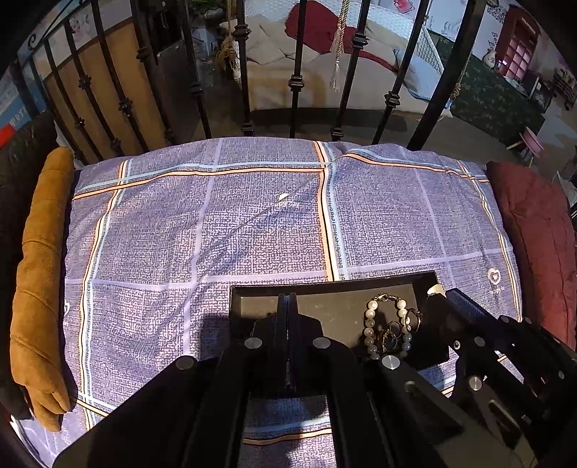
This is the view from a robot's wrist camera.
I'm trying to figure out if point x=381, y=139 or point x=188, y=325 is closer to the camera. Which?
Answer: Going with point x=188, y=325.
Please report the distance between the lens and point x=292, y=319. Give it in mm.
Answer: Close to 101 millimetres.
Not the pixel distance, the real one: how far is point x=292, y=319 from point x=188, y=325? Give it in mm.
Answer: roughly 138 millimetres
